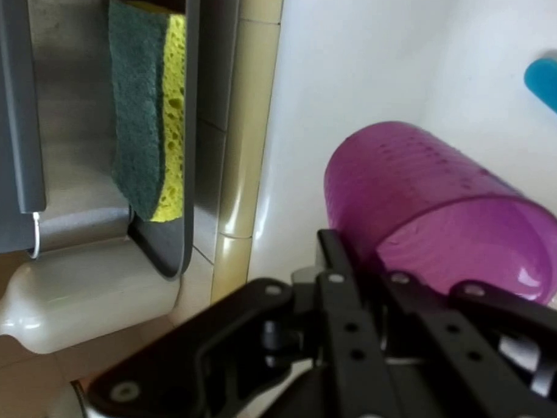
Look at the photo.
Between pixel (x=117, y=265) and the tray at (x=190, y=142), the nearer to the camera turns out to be the tray at (x=190, y=142).
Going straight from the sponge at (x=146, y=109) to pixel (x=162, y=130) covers 0.7 inches.
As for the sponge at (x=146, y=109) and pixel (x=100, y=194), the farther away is pixel (x=100, y=194).
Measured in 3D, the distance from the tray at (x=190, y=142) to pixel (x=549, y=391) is 7.9 inches.
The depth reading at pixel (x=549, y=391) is 4.1 inches.
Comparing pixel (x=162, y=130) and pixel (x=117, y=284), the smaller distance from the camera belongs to pixel (x=162, y=130).
